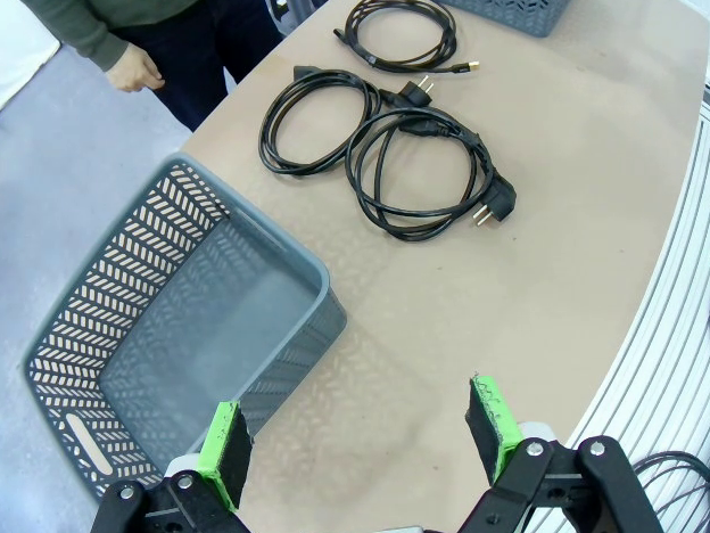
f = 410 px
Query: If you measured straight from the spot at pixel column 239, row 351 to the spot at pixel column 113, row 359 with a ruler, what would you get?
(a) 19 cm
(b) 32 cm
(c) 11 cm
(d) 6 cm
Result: a
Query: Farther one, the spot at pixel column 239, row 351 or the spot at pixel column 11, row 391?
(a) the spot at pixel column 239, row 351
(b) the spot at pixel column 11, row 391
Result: b
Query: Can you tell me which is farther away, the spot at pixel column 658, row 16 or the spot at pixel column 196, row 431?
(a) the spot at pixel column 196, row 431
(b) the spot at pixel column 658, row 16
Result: b
